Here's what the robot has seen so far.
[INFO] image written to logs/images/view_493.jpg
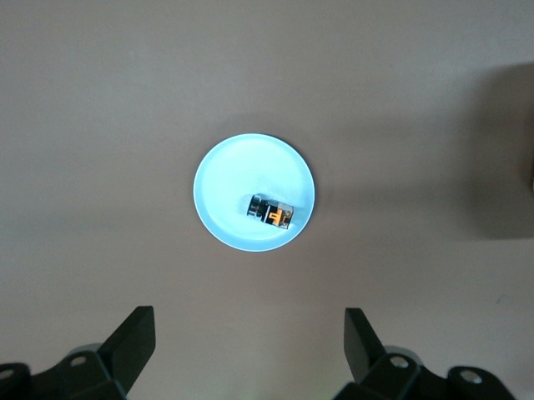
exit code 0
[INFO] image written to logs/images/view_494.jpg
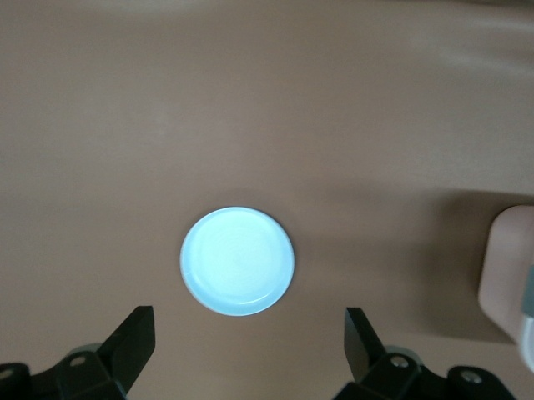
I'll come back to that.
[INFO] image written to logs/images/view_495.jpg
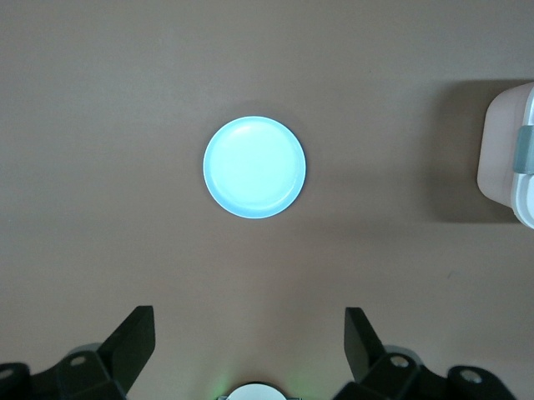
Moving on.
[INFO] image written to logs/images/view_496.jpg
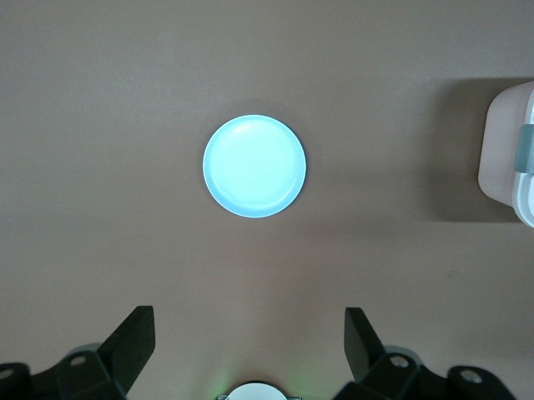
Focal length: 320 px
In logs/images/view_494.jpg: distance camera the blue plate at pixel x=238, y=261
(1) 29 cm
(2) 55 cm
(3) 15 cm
2
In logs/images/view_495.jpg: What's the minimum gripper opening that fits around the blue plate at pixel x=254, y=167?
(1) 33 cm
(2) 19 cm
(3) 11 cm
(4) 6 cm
2
